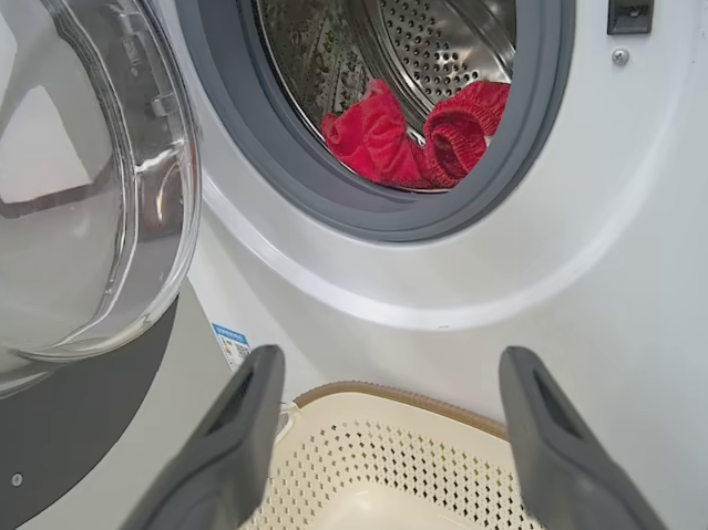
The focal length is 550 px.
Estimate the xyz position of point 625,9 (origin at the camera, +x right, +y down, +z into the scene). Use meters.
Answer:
(0.137, -0.130, 0.280)

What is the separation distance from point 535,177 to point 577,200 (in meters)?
0.031

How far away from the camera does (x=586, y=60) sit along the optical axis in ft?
0.997

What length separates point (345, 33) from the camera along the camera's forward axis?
72.9 cm

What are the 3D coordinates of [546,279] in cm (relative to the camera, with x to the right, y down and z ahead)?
(13.5, 1.0, 37.9)

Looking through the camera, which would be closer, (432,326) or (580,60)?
(580,60)

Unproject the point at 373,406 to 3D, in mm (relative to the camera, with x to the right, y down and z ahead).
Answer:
(19, 145, 542)

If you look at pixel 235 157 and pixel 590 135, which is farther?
pixel 235 157

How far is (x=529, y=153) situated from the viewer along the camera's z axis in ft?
1.146

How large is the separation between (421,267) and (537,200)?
12.3 cm

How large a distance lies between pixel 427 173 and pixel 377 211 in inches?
2.98

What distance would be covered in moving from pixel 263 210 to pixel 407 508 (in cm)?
34.8

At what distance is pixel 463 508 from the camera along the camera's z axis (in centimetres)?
52.7

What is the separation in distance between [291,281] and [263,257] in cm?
4.0

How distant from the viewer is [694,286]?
30.8cm

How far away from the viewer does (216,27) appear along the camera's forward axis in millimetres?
485

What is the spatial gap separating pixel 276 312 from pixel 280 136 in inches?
7.33

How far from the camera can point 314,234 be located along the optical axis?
1.694 ft

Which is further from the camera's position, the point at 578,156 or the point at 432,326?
the point at 432,326

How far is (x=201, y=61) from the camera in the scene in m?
0.490

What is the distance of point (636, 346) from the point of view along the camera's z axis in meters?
0.349

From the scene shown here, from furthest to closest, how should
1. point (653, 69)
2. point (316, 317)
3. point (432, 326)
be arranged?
point (316, 317) > point (432, 326) > point (653, 69)

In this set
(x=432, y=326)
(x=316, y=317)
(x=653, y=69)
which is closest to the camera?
(x=653, y=69)
